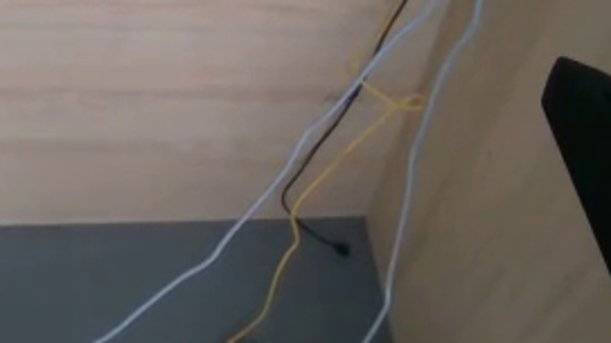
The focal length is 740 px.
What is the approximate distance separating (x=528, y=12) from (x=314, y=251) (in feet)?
1.890

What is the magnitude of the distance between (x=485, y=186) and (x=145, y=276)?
0.548m

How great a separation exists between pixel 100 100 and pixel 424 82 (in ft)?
1.421

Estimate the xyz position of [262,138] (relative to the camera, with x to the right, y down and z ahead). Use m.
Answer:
(-0.065, -0.046, 1.082)

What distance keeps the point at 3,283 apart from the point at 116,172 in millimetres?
241

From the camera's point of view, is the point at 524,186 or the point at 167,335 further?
the point at 167,335

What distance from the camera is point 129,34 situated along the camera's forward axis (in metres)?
0.885

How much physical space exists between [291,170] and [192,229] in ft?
0.635

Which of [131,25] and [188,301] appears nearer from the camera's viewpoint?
[131,25]

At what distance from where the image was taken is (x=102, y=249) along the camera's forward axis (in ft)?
3.772

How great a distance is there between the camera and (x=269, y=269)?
1179 mm

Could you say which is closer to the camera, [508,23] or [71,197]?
[508,23]

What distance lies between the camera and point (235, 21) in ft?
2.942

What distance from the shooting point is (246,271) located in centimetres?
117.3

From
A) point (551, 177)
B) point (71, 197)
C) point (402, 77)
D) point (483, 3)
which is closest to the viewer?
point (551, 177)

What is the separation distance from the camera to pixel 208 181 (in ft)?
3.746

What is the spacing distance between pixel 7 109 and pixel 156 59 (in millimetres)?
219

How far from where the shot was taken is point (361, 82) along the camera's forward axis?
1004 mm

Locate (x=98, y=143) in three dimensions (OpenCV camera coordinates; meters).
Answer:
(-0.298, -0.038, 1.031)

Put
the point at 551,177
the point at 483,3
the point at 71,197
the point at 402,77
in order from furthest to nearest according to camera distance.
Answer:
the point at 71,197, the point at 402,77, the point at 483,3, the point at 551,177

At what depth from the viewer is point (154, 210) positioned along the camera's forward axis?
118.1cm

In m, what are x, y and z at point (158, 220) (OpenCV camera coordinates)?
(-0.242, 0.081, 1.201)

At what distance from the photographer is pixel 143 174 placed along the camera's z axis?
110.3 centimetres
